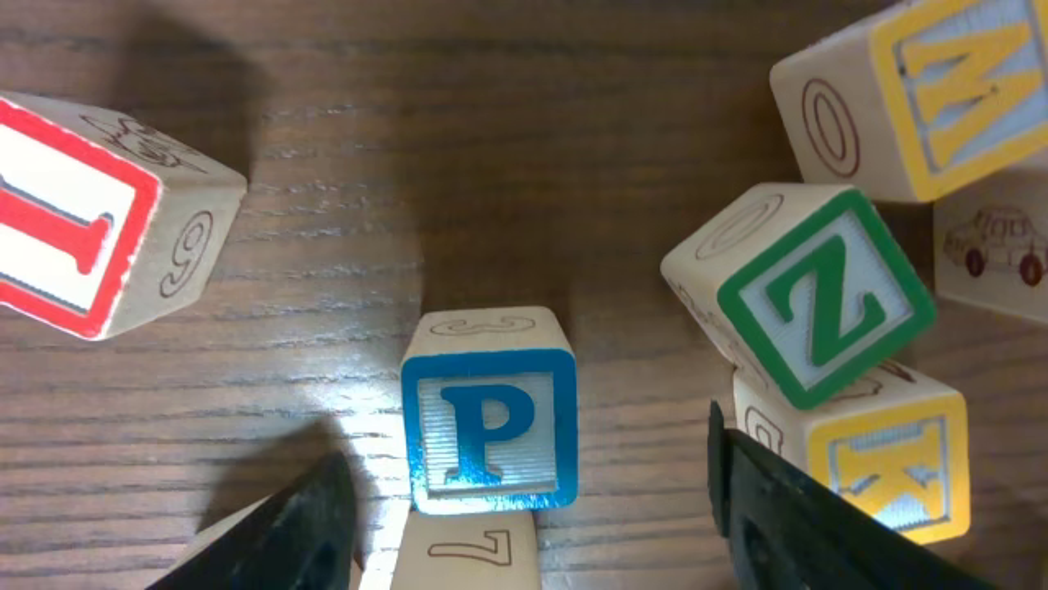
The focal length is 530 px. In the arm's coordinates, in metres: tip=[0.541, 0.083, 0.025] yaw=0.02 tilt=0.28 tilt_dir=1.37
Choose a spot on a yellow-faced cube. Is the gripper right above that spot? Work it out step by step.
Yellow-faced cube: at (878, 444)
Spot straight below the gripper: (518, 487)
Gap right in the picture ≈ 0.065 m
Gap up in the picture ≈ 0.008 m
Picture right, in the arm's axes = (cos(yaw), sin(yaw)) = (cos(0.02), sin(0.02)) = (1.000, 0.020)
Picture up, in the arm's axes = (-sin(yaw), cos(yaw)) = (-0.020, 1.000)
Move = gap right × picture right + gap up × picture up = 0.065 × (1.000, 0.020) + 0.008 × (-0.020, 1.000) = (0.065, 0.009) m
New position = tip + move = (0.541, 0.083) + (0.065, 0.009) = (0.606, 0.092) m
Length of the move = √(0.065² + 0.009²) = 0.066 m
Lined up (within 0.02 m)? 0.066 ≥ 0.02, so no
